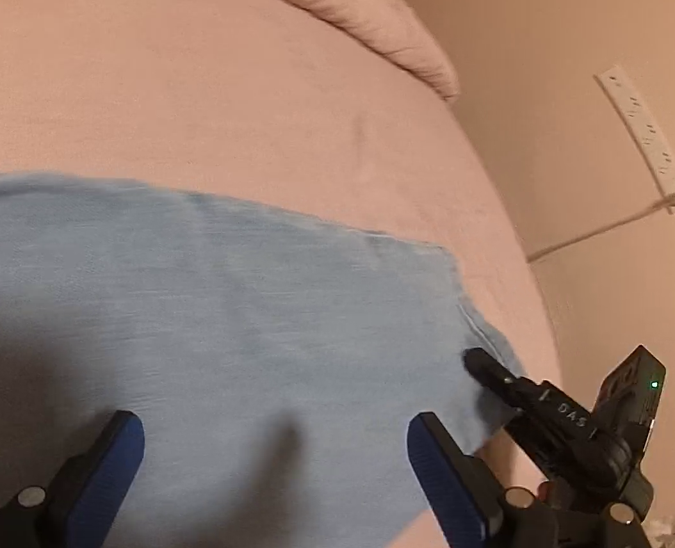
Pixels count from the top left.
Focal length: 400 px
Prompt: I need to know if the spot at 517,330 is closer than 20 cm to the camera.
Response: No

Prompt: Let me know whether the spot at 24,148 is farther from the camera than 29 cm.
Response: No

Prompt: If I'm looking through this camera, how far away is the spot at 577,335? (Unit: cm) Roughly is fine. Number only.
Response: 94

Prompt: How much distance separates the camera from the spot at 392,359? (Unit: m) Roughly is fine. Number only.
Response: 0.23

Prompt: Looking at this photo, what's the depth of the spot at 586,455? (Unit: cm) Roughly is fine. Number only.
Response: 19

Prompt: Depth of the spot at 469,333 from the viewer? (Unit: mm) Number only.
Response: 315

